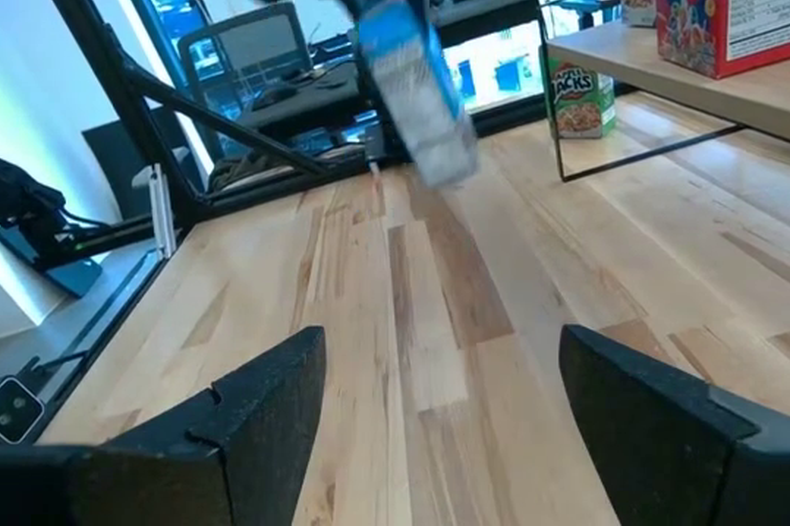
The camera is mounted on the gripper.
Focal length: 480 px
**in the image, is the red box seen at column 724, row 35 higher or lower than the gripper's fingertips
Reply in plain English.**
In the image, the red box seen at column 724, row 35 appears higher than the gripper's fingertips.

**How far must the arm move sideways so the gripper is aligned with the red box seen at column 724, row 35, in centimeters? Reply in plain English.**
To line the gripper up with the red box seen at column 724, row 35, it needs to move 14.7 centimeters to the right.

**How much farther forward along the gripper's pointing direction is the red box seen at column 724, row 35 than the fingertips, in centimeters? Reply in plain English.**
Only counting the approach direction, the red box seen at column 724, row 35 is forward of the fingertip plane by 16.0 centimeters.

